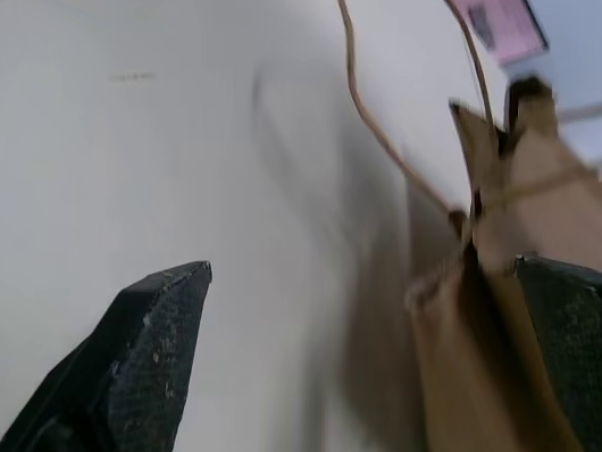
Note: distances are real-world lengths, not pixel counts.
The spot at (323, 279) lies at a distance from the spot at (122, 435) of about 0.13 m.
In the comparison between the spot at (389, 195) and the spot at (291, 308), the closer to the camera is the spot at (291, 308).
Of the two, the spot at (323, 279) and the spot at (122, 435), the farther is the spot at (323, 279).
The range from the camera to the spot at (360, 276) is 0.21 m.
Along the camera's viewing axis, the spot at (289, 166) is 0.20 m out.
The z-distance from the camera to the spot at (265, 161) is 0.19 m.
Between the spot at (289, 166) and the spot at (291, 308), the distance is 0.07 m.
